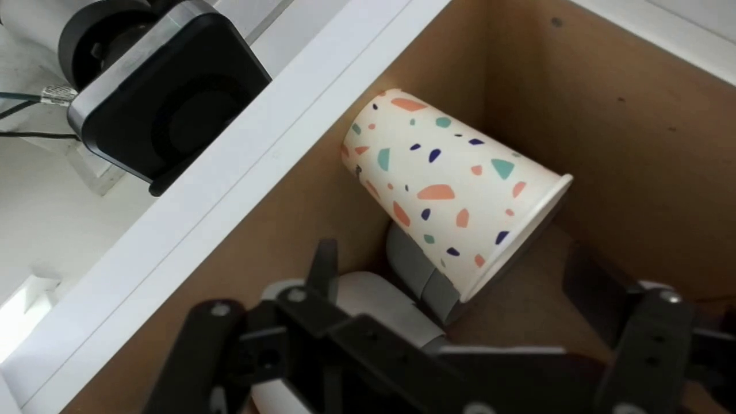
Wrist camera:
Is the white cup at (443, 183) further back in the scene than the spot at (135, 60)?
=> no
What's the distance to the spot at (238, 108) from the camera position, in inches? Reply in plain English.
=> Along the camera's viewing axis, the spot at (238, 108) is 18.0 inches out.
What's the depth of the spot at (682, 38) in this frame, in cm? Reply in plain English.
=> In camera coordinates, the spot at (682, 38) has a depth of 20.0 centimeters.
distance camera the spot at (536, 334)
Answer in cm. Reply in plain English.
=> The spot at (536, 334) lies at roughly 47.9 centimeters from the camera.
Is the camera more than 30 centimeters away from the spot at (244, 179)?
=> no
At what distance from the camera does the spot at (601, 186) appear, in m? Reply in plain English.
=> In this image, the depth of the spot at (601, 186) is roughly 0.351 meters.
